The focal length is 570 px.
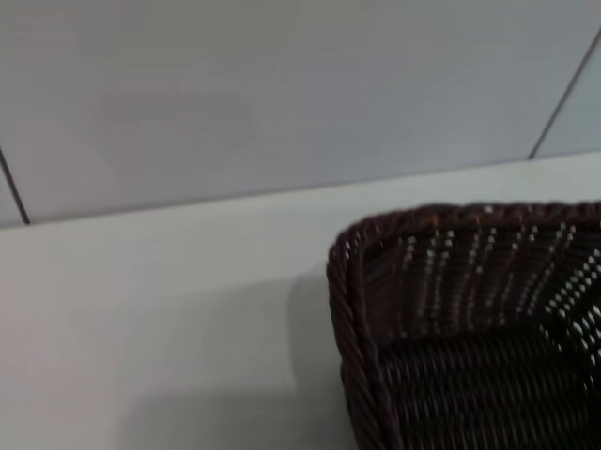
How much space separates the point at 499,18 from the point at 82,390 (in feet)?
1.25

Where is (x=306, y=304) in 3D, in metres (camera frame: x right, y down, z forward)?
(0.009, 0.059, 0.435)

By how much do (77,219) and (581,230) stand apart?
377mm

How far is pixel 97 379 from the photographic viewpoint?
15.29 inches

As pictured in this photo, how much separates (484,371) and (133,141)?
11.82 inches

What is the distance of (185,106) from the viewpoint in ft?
1.32

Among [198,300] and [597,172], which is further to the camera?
[597,172]

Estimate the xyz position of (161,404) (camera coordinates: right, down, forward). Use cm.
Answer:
(-8.7, 11.7, 38.0)

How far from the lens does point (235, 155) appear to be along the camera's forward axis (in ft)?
1.48

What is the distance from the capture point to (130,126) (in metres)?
0.41

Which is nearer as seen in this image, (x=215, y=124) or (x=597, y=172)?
(x=215, y=124)

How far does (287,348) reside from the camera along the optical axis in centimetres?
41.2

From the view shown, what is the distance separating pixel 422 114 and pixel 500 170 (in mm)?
117

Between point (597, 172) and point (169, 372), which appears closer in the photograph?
point (169, 372)

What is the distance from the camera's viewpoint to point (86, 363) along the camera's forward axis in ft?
1.30

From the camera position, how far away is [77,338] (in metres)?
0.41

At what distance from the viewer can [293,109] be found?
1.397 ft

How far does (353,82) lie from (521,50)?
0.13m

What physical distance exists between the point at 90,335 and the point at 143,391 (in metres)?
0.06

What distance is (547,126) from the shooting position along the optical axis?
501 millimetres

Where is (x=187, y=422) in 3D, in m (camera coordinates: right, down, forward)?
(-0.069, 0.127, 0.374)
